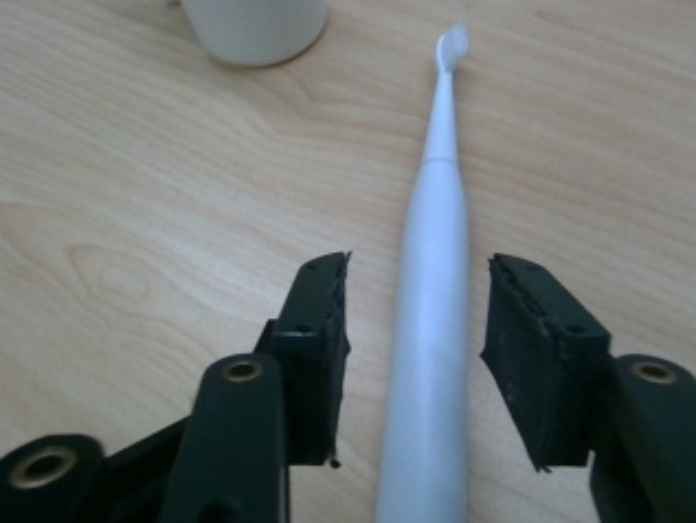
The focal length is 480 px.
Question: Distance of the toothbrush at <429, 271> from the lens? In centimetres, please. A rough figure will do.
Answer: 16 centimetres or so.

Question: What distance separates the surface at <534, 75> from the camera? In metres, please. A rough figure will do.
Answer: 0.22 metres or so.

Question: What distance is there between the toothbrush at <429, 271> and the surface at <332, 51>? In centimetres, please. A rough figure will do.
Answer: Close to 15 centimetres.

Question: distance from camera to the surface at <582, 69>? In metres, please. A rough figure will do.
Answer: It's about 0.22 metres away.

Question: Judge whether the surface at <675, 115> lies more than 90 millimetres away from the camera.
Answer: Yes.

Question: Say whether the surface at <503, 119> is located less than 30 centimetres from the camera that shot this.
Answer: Yes.

